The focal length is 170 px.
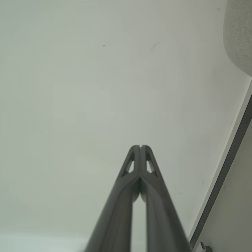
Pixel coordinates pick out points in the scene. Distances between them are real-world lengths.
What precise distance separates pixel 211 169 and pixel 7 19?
0.934 m

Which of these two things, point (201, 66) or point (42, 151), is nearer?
point (201, 66)

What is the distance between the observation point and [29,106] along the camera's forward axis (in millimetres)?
665

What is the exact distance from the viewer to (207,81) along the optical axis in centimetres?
59.9

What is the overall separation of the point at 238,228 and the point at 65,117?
2.778ft

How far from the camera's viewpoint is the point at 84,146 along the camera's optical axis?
0.724m

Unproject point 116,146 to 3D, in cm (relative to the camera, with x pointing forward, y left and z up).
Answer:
(71.6, 4.1, -8.4)

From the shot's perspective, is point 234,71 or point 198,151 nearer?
point 234,71

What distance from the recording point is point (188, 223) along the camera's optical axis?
0.883 metres

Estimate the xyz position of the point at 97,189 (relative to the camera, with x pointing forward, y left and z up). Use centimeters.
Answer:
(81.2, 13.9, -30.4)

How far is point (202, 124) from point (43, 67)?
2.001 feet

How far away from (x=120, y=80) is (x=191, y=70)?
0.821 feet

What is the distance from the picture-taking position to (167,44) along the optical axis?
1.843 ft

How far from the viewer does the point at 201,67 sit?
0.581m

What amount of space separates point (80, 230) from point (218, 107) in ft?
3.090

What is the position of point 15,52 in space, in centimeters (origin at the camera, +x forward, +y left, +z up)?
(59.5, 35.5, 23.6)

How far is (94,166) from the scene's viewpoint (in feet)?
2.495

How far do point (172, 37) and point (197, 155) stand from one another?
18.51 inches

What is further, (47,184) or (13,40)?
(47,184)

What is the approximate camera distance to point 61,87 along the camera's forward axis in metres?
0.634

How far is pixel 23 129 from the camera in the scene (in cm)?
70.3
